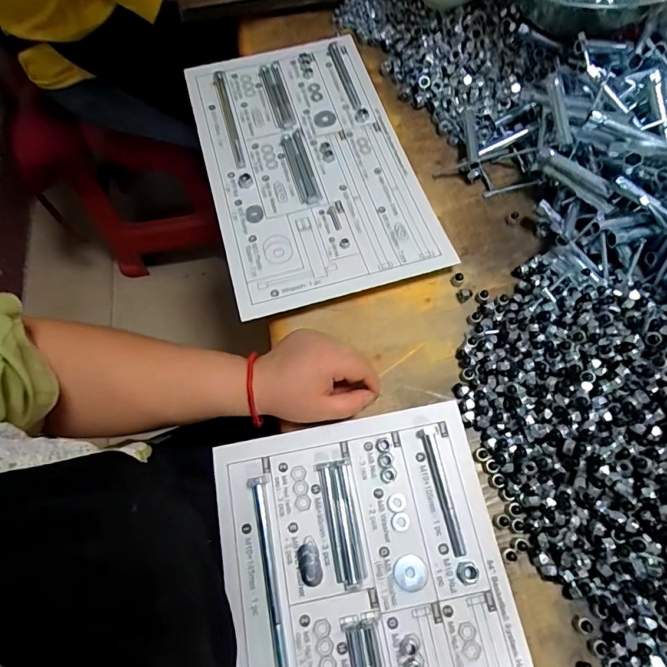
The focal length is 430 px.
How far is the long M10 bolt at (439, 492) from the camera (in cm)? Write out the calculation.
Edge pixels: (423, 429), (461, 556)
Actual size ≈ 12.2 cm
Size in pixels = sqrt((461 - 423)^2 + (556 - 429)^2) = 133 px
Depth = focal length * actual size / size in pixels = 430 * 12.2 / 133 = 39.4 cm
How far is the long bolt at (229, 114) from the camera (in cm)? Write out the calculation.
Edge pixels: (217, 71), (240, 168)
Actual size ≈ 12.6 cm
Size in pixels = sqrt((240 - 217)^2 + (168 - 71)^2) = 100 px
Depth = focal length * actual size / size in pixels = 430 * 12.6 / 100 = 54.2 cm
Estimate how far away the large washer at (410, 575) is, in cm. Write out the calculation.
Edge pixels: (410, 554), (410, 592)
Actual size ≈ 3.3 cm
Size in pixels = 592 - 554 = 38 px
Depth = focal length * actual size / size in pixels = 430 * 3.3 / 38 = 37.3 cm
